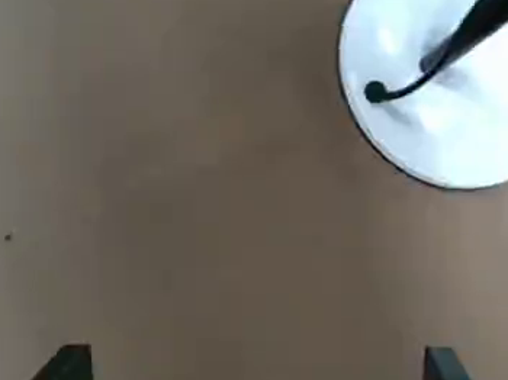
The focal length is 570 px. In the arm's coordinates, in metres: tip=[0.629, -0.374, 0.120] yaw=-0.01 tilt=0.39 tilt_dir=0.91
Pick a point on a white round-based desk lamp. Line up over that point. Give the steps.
White round-based desk lamp: pixel (459, 87)
Going straight down, the gripper lands at: (218, 322)
Gap right in the image ≈ 0.131 m
Gap up in the image ≈ 0.125 m
Image right, in the arm's axes = (cos(yaw), sin(yaw)) = (cos(-0.01), sin(-0.01)) = (1.000, -0.010)
Image up, in the arm's axes = (-sin(yaw), cos(yaw)) = (0.010, 1.000)
Move = gap right · image right + gap up · image up = 0.131 · (1.000, -0.010) + 0.125 · (0.010, 1.000) = (0.132, 0.124) m
Goal = tip + move = (0.629, -0.374) + (0.132, 0.124) = (0.761, -0.250) m
Distance to move = √(0.132² + 0.124²) = 0.181 m
Lined up to begin with (within 0.02 m)? 0.181 ≥ 0.02, so no
